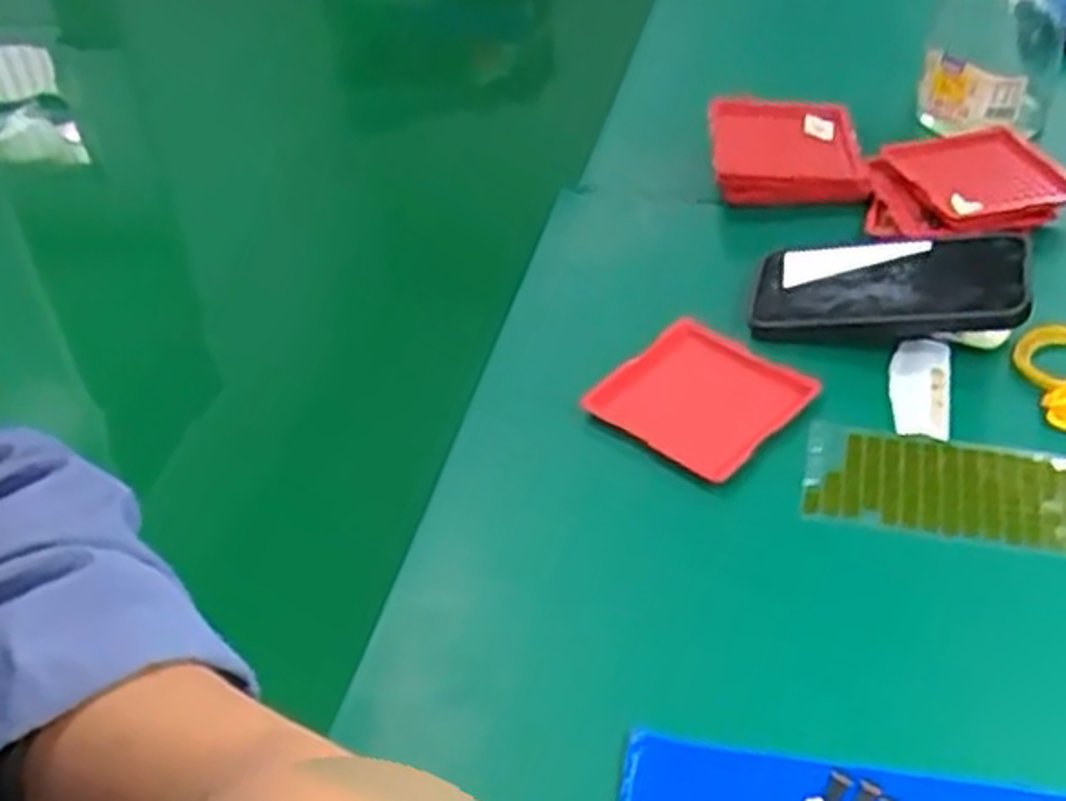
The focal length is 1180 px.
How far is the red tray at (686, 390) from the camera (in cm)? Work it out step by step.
Endpoints: (580, 404), (821, 384)
True span: about 13.9 cm
Span in the image = sqrt((821 - 580)^2 + (404 - 384)^2) = 242 px
Distance = focal length * true span / span in the image = 1180 * 13.9 / 242 = 67.8 cm
